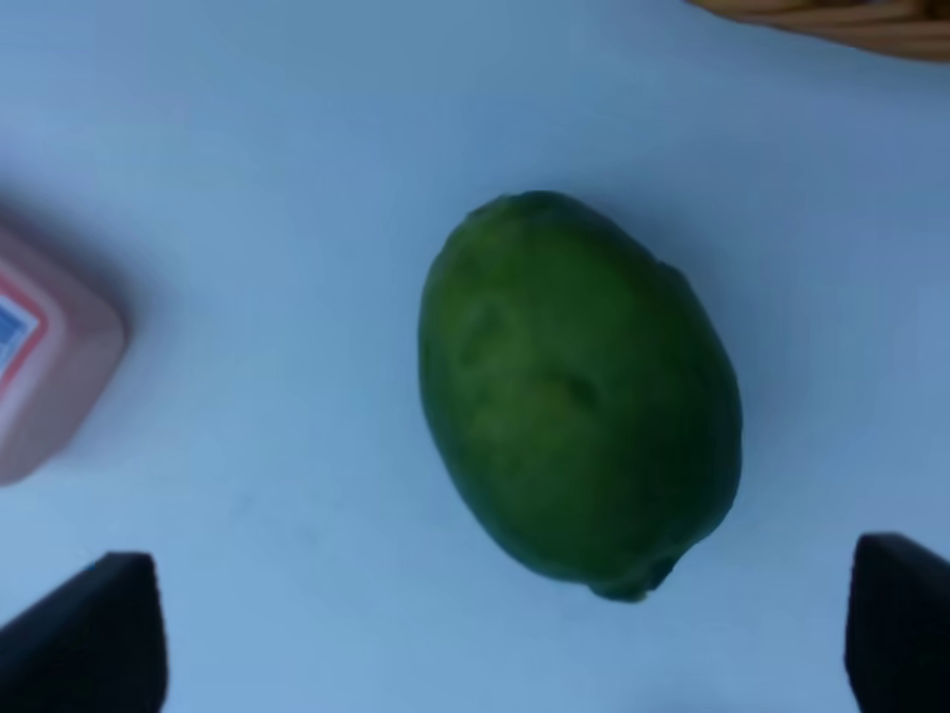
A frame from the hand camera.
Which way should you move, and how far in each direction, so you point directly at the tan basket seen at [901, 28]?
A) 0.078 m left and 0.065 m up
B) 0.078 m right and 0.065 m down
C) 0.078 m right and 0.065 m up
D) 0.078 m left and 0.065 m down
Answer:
C
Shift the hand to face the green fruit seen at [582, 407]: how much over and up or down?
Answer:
0.018 m right and 0.001 m up
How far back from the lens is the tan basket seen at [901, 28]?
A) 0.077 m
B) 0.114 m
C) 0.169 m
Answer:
C
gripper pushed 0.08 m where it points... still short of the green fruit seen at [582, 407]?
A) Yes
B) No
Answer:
B
